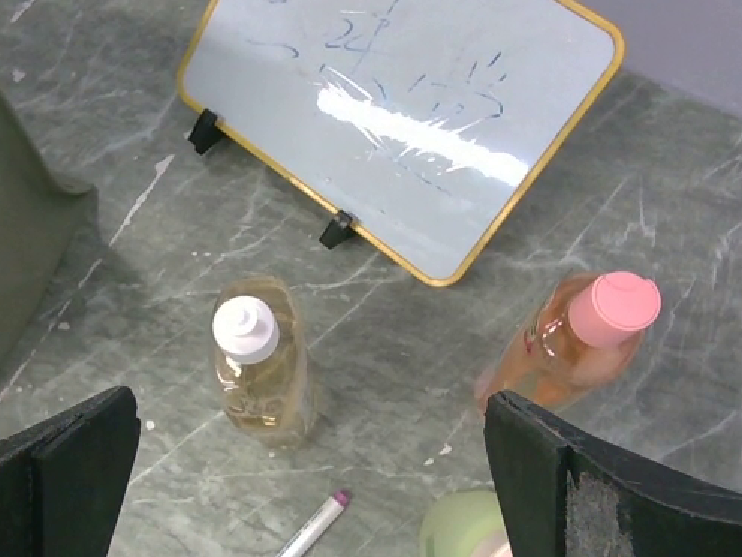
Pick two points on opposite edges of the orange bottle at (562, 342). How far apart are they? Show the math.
Actual span ~ 5.1 cm
Edge pixels: (531, 316), (608, 382)
Apparent span = sqrt((608 - 531)**2 + (382 - 316)**2) = 101 px
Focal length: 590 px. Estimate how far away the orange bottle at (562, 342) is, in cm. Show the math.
Depth = focal length * actual span / apparent span = 590 * 5.1 / 101 = 29.8 cm
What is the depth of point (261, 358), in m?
0.297
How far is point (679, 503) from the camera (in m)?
0.076
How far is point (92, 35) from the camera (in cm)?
56.4
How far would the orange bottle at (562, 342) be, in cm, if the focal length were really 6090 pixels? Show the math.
Depth = focal length * actual span / apparent span = 6090 * 5.1 / 101 = 307.5 cm
